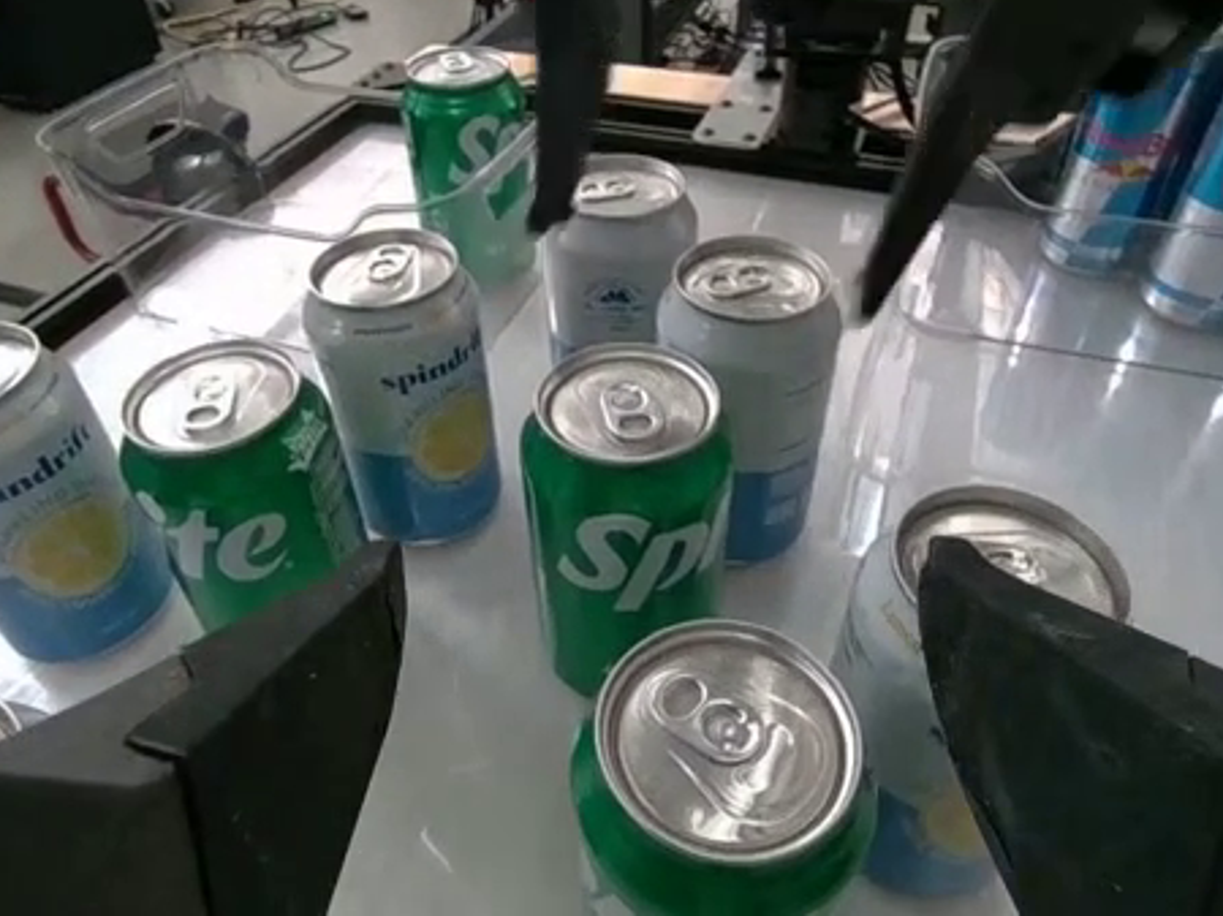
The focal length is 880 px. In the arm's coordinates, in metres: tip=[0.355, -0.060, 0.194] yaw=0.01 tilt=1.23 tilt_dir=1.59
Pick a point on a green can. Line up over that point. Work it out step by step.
Green can: pixel (724, 751)
Where the gripper would land: (653, 901)
Gap right in the image ~ 0.015 m
Gap up in the image ~ 0.025 m
Image right, in the arm's axes = (cos(yaw), sin(yaw)) = (cos(0.01), sin(0.01)) = (1.000, 0.010)
Image up, in the arm's axes = (-sin(yaw), cos(yaw)) = (-0.010, 1.000)
Move = gap right * image right + gap up * image up = 0.015 * (1.000, 0.010) + 0.025 * (-0.010, 1.000) = (0.015, 0.025) m
New position = tip + move = (0.355, -0.060) + (0.015, 0.025) = (0.370, -0.035) m
Length of the move = sqrt(0.015**2 + 0.025**2) = 0.029 m
Lined up before moving (within 0.02 m)? 0.029 >= 0.02, so no
